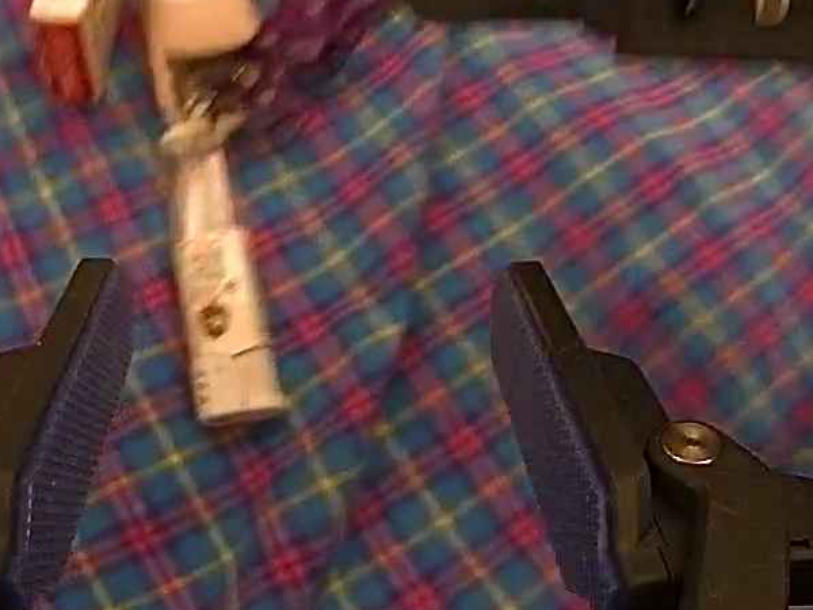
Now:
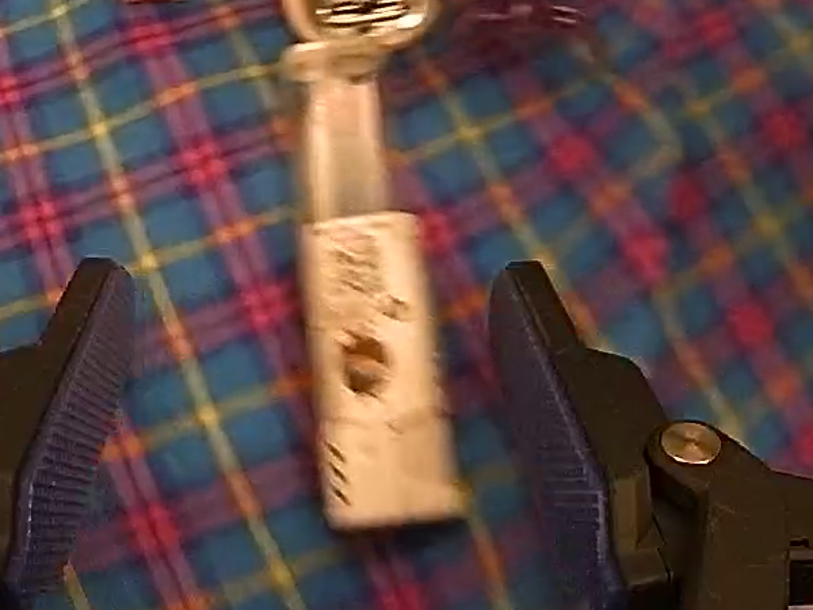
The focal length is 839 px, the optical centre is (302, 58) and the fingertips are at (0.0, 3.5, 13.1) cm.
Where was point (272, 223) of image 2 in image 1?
[158, 243]
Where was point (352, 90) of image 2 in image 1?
[207, 156]
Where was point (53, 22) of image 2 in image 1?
[11, 125]
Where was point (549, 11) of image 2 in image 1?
[340, 94]
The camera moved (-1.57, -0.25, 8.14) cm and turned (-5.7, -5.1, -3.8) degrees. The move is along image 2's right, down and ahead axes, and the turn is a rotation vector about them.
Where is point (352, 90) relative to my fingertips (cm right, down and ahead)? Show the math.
In image 1: (207, 156)
Lens distortion: small
Without the rotation = (207, 156) rotated by (5.7, 5.1, 3.8) degrees = (279, 68)
Shift in x = 279 - 352 = -73 px
Pixels from centre = 279 - 302 = -23 px
Depth = (focal length * move right - pixels from centre * move ahead) / shift = (839 * (-1.57) - (-23) * 8.14) / (-73) = (-1317.23 - (-187.22)) / (-73) = -1130.01 / (-73) = 15.5 cm
Right of the camera = (x - centre x) * depth / focal length = (352 - 302) * 15.5 / 839 = 0.9 cm
Down from the camera = (y - centre y) * depth / focal length = (90 - 58) * 15.5 / 839 = 0.6 cm
From the fingertips = (right, down, depth) - fingertips = (0.9, 0.6, 15.5) - (0.0, 3.5, 13.1) = (0.9, -2.9, 2.4) cm
Would closing now pinch that exact spot? no
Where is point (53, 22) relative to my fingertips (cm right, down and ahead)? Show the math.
In image 1: (11, 125)
Lens distortion: too large to triangulate
Estimated depth ~ 15.7 cm
Right of the camera = (x - centre x) * depth / focal length = (53 - 302) * 15.7 / 839 = -4.7 cm
Down from the camera = (y - centre y) * depth / focal length = (22 - 58) * 15.7 / 839 = -0.7 cm
From the fingertips = (right, down, depth) - fingertips = (-4.7, -0.7, 15.7) - (0.0, 3.5, 13.1) = (-4.7, -4.2, 2.6) cm
Would closing now pinch that exact spot? no
